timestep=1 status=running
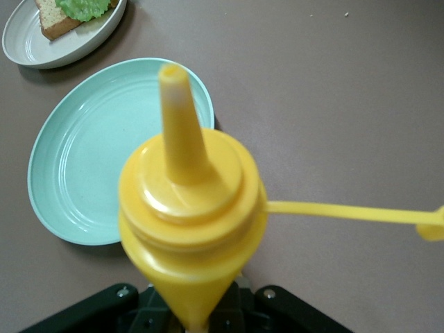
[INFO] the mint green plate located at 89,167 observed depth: 277 mm
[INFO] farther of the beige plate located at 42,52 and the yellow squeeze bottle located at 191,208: The beige plate
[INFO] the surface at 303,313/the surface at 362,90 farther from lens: The surface at 362,90
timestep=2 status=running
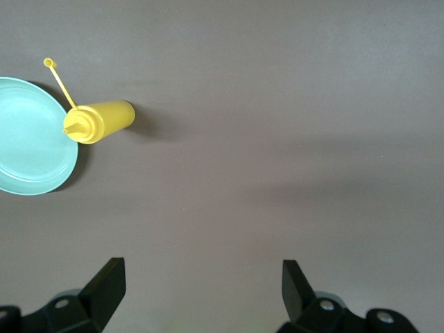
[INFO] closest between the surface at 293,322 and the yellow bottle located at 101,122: The surface at 293,322
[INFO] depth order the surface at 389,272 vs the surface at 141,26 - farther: The surface at 389,272
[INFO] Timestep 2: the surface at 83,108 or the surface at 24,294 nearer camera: The surface at 83,108
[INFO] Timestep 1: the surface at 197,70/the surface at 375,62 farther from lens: The surface at 197,70
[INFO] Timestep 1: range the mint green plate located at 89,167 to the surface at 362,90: 276 mm
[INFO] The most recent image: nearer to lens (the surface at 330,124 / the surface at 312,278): The surface at 330,124
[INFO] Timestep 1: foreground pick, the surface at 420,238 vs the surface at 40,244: The surface at 420,238
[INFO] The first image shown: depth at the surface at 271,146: 242 mm
